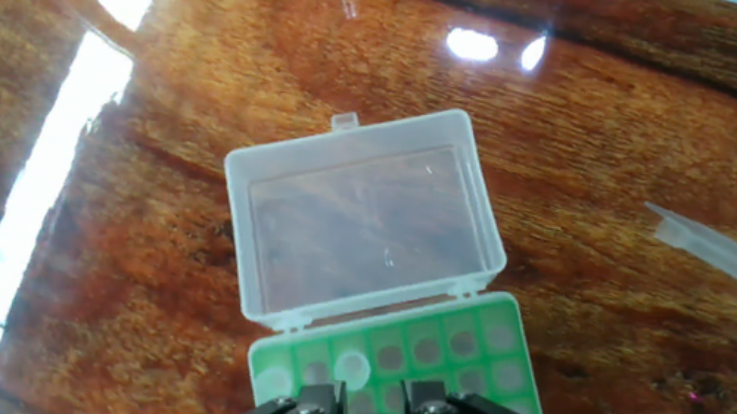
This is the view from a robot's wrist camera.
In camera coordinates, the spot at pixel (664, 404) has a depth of 424 millimeters.
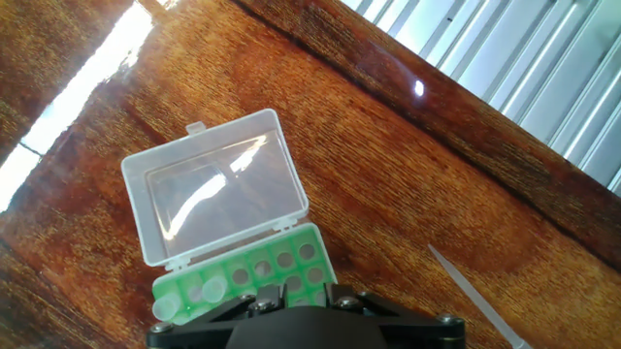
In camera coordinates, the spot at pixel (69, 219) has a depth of 440 millimeters.
